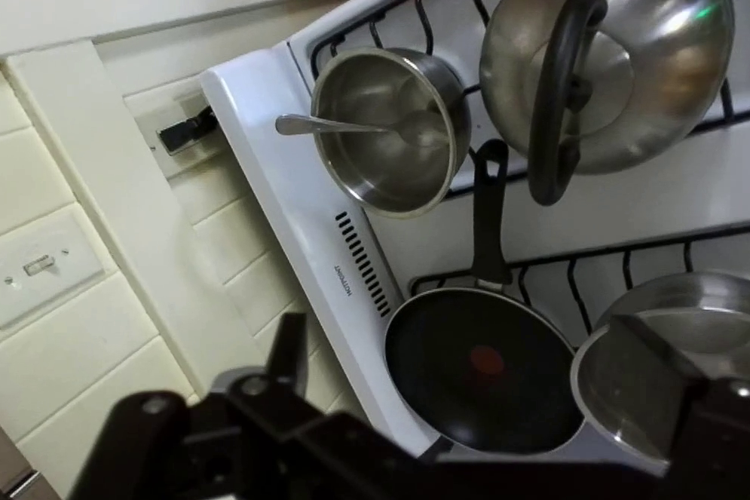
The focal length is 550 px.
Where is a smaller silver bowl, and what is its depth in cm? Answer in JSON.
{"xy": [381, 171], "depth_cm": 61.3}
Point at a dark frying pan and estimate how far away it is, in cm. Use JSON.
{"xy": [484, 369], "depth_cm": 72.3}
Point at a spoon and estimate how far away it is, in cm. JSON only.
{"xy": [344, 127], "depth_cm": 57.9}
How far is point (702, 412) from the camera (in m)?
0.10
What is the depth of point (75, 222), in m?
0.55
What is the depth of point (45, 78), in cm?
55.1
